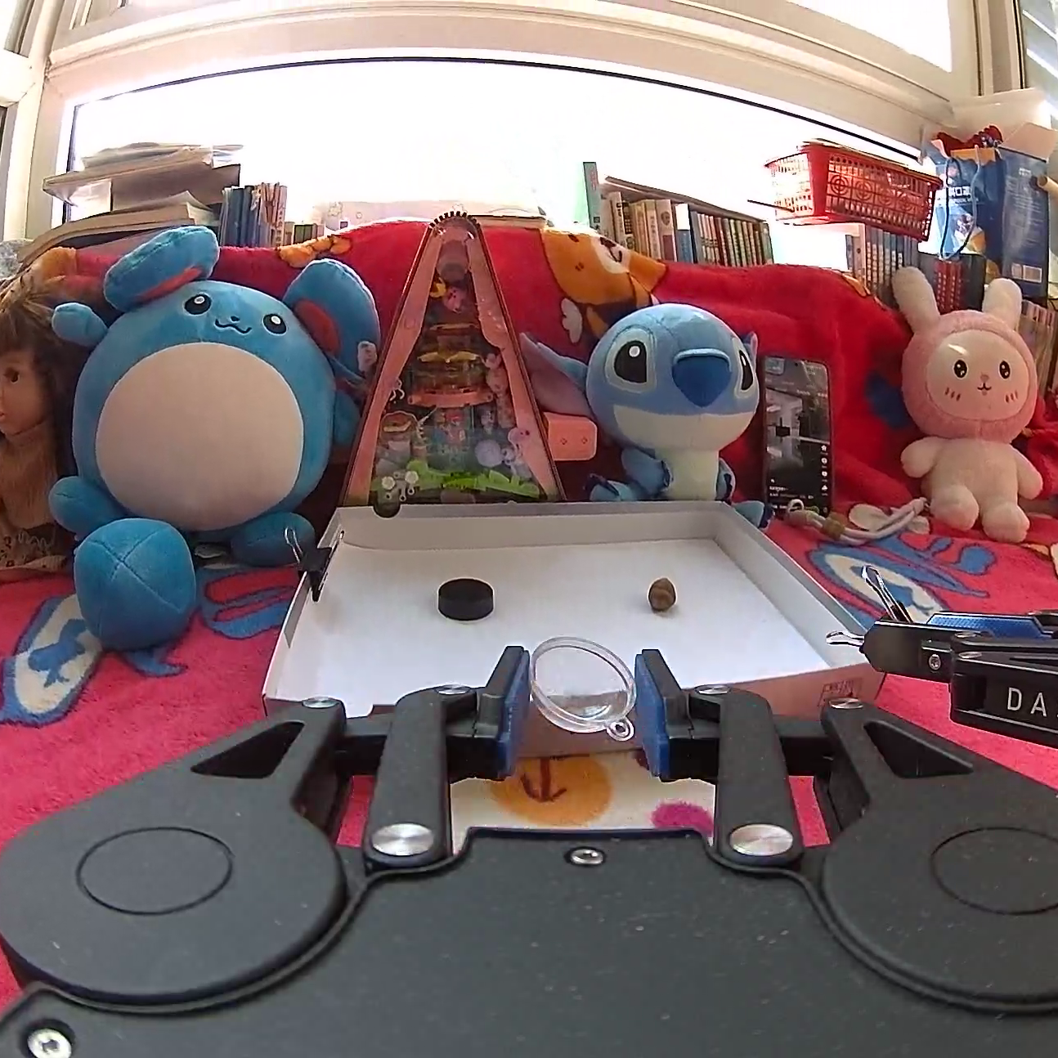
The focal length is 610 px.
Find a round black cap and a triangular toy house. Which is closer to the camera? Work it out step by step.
Round black cap: at (464, 599), depth ≈ 35.5 cm
Triangular toy house: at (450, 419), depth ≈ 44.4 cm
Compare the depths: 35.5 < 44.4
Closer to the camera: round black cap
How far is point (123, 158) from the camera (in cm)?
36.1
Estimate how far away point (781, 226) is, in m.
0.649
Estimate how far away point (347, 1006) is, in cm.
3.5
